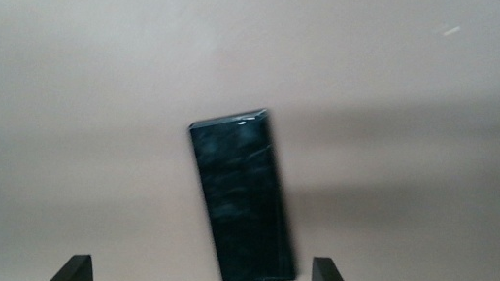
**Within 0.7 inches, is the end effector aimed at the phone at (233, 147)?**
no

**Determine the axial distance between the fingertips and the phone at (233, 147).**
around 176 millimetres

